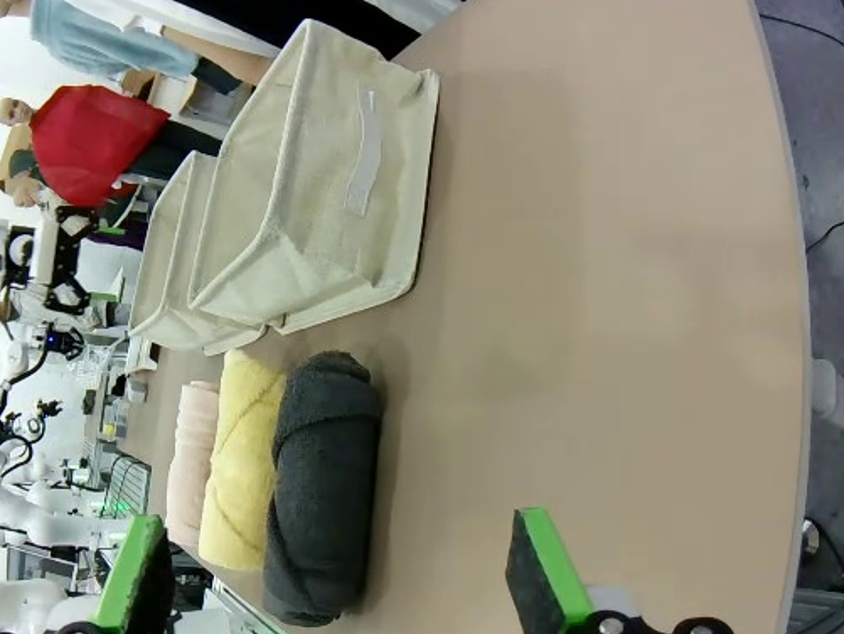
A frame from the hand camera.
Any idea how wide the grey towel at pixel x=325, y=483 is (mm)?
77 mm
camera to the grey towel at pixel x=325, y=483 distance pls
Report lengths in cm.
44.8 cm
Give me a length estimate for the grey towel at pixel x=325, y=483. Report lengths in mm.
217 mm
